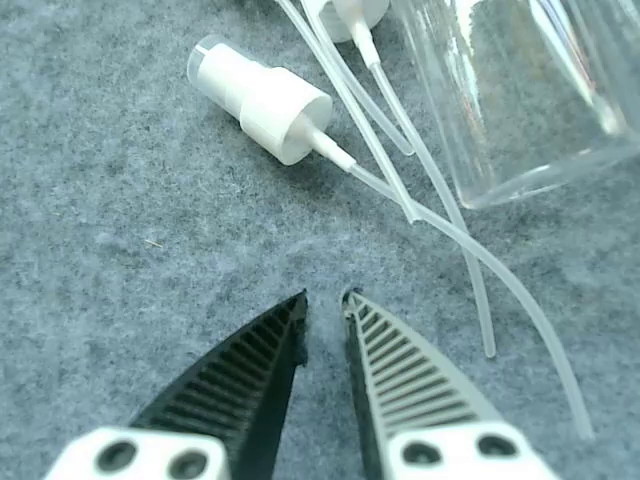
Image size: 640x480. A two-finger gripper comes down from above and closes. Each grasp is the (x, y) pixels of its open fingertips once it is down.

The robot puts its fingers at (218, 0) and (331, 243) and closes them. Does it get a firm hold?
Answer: Yes

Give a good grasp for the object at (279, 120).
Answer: [[191, 36], [370, 203]]

